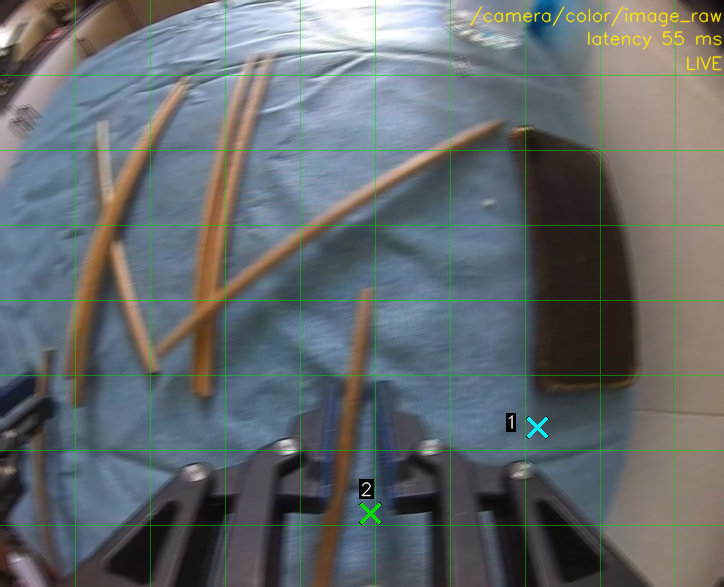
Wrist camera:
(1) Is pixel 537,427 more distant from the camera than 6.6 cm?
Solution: yes
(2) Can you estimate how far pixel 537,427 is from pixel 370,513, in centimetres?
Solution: 9.3
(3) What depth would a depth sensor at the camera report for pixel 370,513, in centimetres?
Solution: 11.2
